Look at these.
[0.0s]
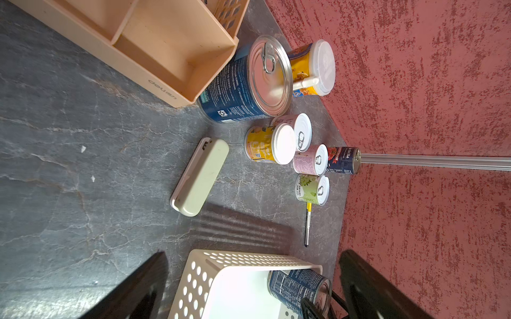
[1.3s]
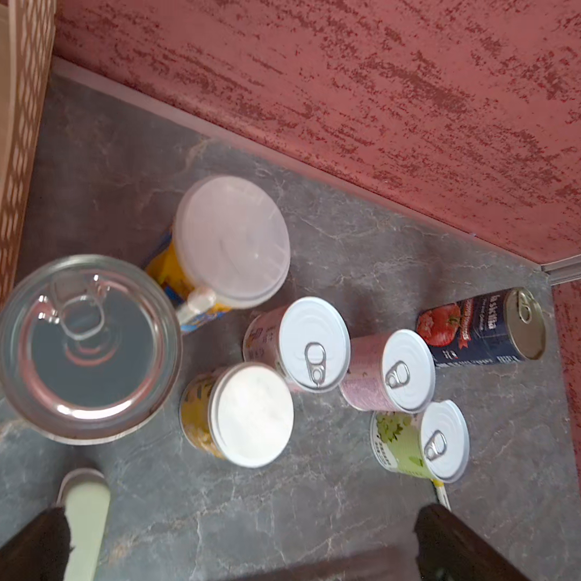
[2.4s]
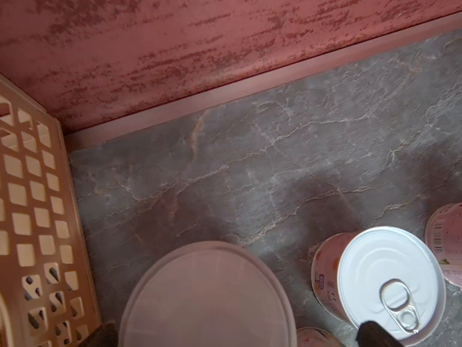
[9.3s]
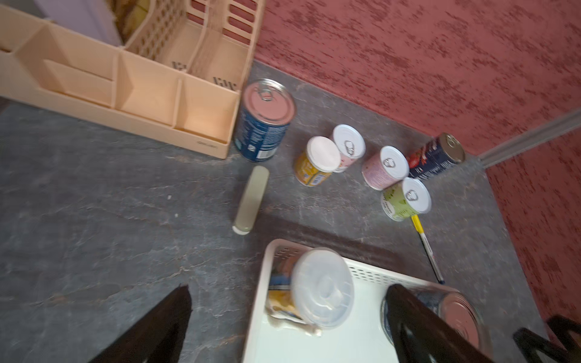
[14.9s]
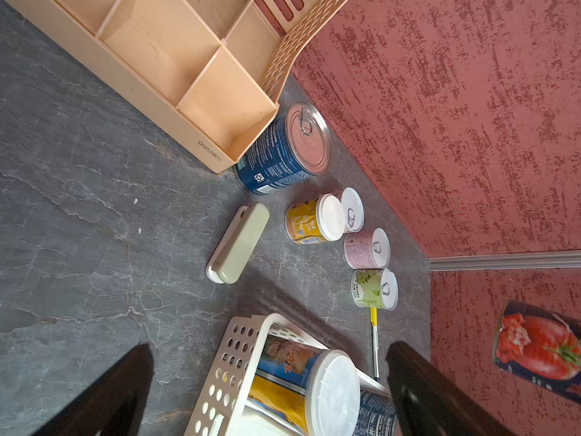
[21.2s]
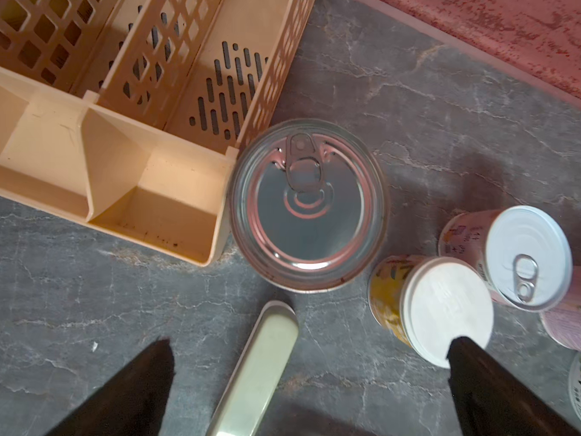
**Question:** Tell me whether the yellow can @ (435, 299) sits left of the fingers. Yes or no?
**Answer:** no

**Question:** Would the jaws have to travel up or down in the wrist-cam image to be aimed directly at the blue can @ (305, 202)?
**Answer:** up

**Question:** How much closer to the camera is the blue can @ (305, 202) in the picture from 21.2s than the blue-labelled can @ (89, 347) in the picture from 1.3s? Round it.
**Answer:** 1 inch

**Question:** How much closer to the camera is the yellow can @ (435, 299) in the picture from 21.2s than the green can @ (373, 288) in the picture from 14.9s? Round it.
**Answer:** 11 inches

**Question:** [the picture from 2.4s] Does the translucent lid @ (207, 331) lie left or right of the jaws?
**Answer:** left

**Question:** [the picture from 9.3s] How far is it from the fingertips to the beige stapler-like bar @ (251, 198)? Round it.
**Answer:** 9 inches

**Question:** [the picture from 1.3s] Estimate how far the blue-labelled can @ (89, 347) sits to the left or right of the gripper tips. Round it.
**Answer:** 3 inches to the left

